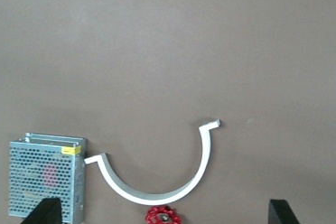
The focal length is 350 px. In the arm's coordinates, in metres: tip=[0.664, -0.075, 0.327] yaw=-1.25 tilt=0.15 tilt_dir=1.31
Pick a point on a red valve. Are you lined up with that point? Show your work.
Red valve: pixel (163, 220)
Spot straight below the gripper: (210, 130)
Error right in the image ≈ -0.064 m
Error up in the image ≈ -0.121 m
Image right, in the arm's axes = (cos(yaw), sin(yaw)) = (cos(-1.25), sin(-1.25)) = (0.315, -0.949)
Image up, in the arm's axes = (-sin(yaw), cos(yaw)) = (0.949, 0.315)
Move = error right × image right + error up × image up = -0.064 × (0.315, -0.949) + (-0.121) × (0.949, 0.315) = (-0.135, 0.023) m
Target = tip + move = (0.664, -0.075) + (-0.135, 0.023) = (0.529, -0.052) m
Length of the move = √((-0.135)² + 0.023²) = 0.137 m
Lined up (within 0.02 m)? 0.137 ≥ 0.02, so no
